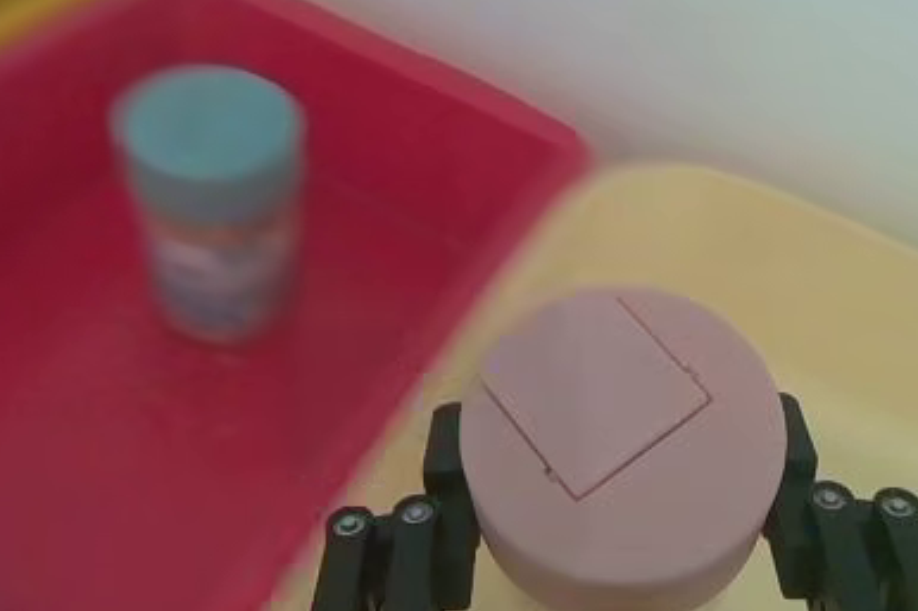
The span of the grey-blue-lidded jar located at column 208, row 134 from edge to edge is 4 cm.
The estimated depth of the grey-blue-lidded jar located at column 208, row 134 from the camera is 26 cm.
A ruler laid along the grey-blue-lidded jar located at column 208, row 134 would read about 9 cm.
